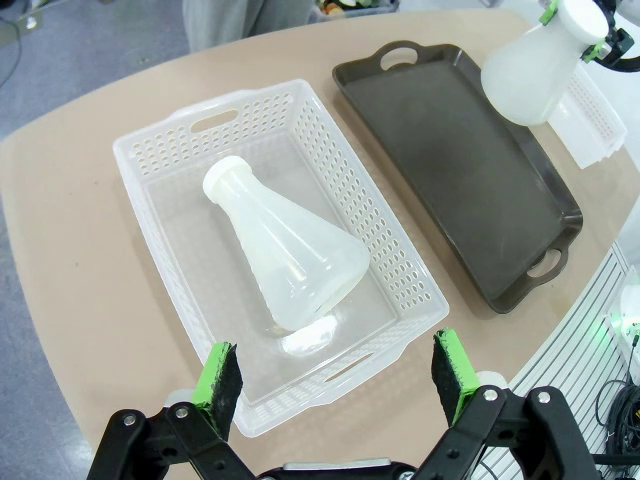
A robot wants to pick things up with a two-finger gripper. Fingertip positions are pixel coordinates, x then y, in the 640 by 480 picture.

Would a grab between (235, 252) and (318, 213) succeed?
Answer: Yes

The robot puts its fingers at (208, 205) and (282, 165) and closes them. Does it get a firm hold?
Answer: No

